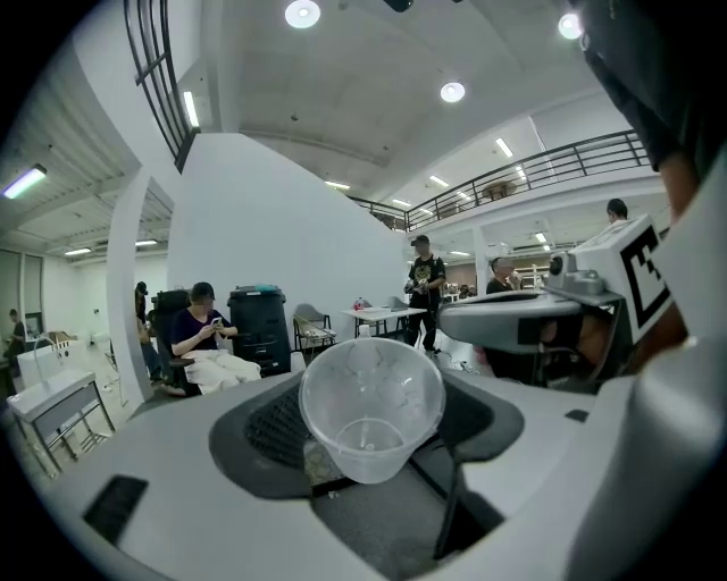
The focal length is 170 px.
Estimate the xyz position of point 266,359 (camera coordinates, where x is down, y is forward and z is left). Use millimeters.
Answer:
(711, 1526, 1030)

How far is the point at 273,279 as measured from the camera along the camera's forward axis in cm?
222.4

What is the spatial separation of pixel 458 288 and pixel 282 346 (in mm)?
8185

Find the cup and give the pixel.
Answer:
[372, 410]

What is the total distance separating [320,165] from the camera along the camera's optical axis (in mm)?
5703

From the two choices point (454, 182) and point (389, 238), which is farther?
point (454, 182)

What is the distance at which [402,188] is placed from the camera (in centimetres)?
700.0

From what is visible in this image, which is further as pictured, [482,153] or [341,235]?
[482,153]

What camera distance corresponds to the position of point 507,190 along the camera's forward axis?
10.852 feet

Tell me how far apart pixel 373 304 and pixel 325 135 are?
5.726m

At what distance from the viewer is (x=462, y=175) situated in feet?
18.647

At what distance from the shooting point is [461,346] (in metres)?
2.496

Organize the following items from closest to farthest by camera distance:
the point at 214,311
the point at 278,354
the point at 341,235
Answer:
the point at 214,311 → the point at 278,354 → the point at 341,235

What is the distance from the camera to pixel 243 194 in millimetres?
1965

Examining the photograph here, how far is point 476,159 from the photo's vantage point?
4.634m

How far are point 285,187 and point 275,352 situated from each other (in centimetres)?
237.9

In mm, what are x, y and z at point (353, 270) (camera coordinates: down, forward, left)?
(-330, 2964, 242)

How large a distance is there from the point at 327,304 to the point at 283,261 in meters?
0.940
